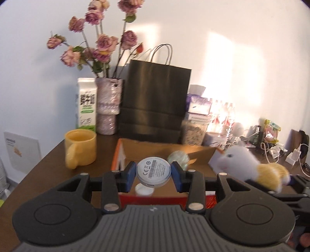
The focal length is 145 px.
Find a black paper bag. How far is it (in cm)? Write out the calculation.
Pixel: (155, 105)
Edges: (122, 96), (186, 108)
Size in pixels = √((186 - 122)² + (108 - 96)²) = 65 px
Actual size ≈ 26.3 cm
Distance = focal length × actual size / size in pixels = 145 × 26.3 / 65 = 58.7 cm
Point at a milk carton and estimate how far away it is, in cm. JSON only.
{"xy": [87, 103], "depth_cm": 49.8}
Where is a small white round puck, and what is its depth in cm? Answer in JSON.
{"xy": [153, 170], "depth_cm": 13.0}
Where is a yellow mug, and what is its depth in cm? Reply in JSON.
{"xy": [80, 148], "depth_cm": 34.2}
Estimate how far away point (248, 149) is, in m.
0.705
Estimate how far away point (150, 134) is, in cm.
61.0
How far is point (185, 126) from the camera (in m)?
0.616
